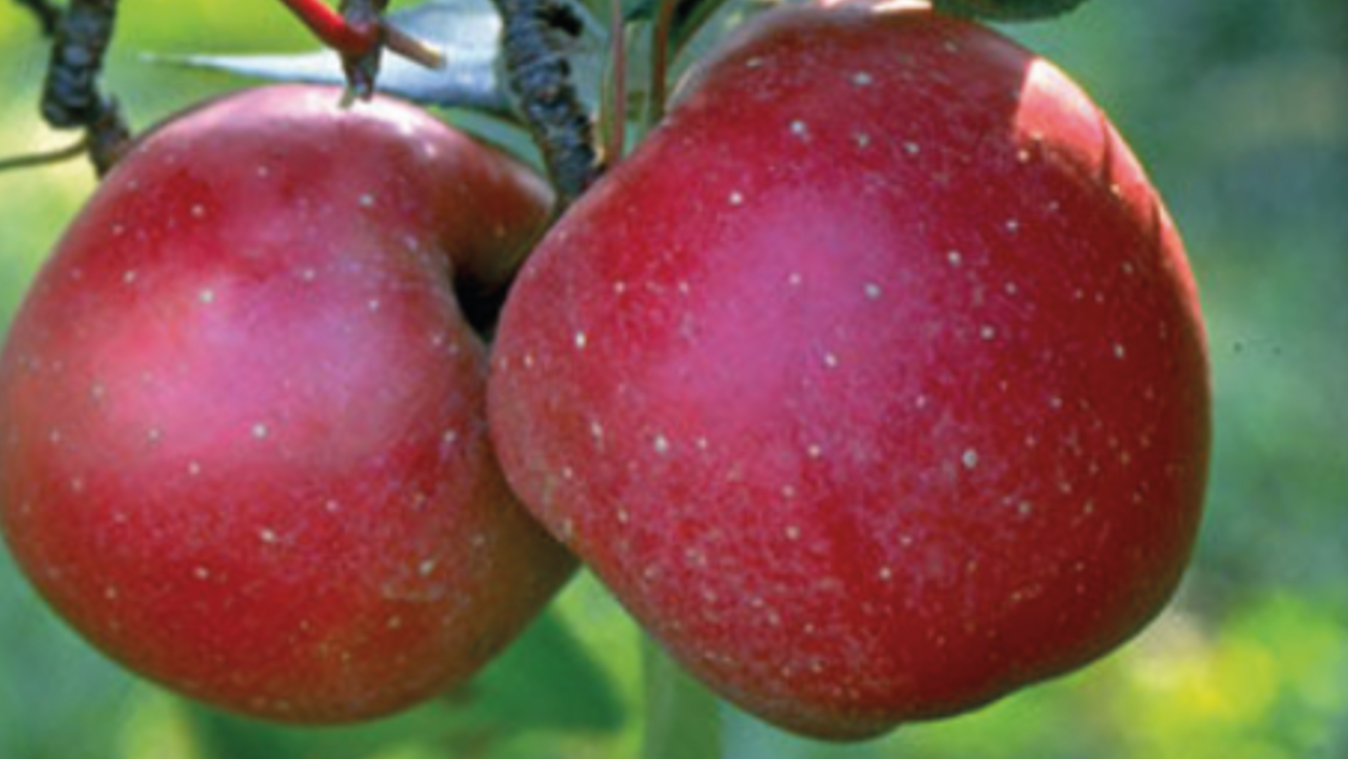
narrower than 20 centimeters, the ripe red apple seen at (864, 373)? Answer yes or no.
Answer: Yes.
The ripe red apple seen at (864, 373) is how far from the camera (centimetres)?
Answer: Around 48.0 centimeters.
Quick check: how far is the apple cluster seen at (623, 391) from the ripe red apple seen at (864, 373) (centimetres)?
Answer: Around 2.6 centimeters.
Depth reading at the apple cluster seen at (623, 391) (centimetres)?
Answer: Around 48.7 centimeters.
